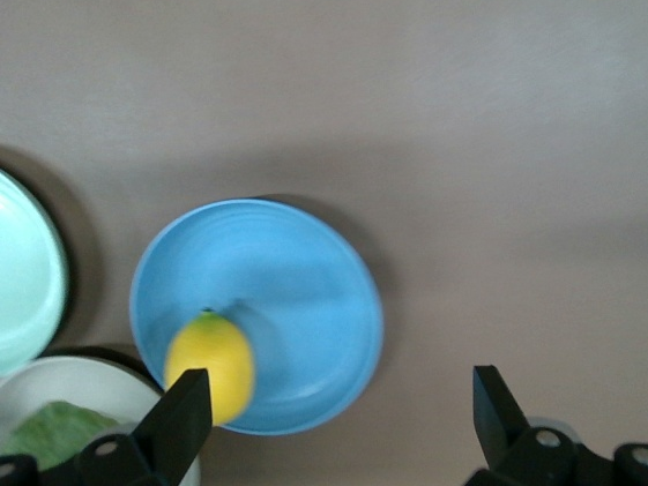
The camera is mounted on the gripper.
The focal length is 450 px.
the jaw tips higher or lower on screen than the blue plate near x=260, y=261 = lower
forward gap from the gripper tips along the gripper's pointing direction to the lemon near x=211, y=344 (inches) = 6.0
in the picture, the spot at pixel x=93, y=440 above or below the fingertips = below
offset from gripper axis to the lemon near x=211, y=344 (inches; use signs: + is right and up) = -4.1, -2.2
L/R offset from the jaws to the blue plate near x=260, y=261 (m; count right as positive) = -0.077
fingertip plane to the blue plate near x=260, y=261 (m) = 0.195
